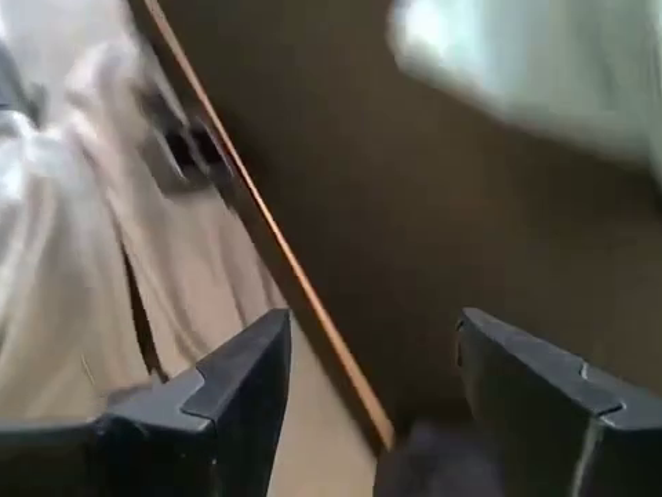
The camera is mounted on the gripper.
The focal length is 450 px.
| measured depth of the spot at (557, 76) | 8 in |
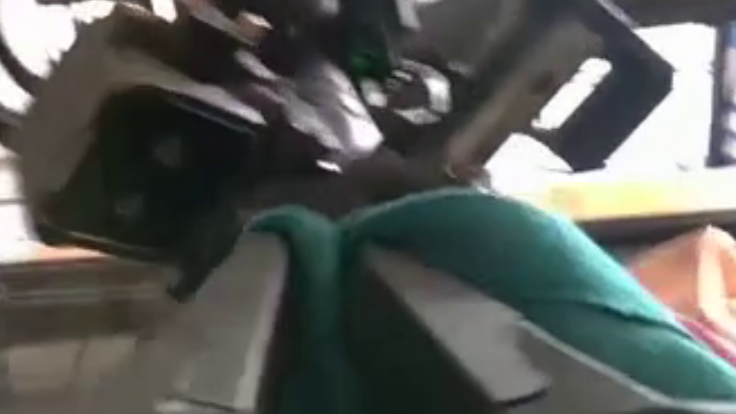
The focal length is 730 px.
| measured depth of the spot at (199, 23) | 7 in |
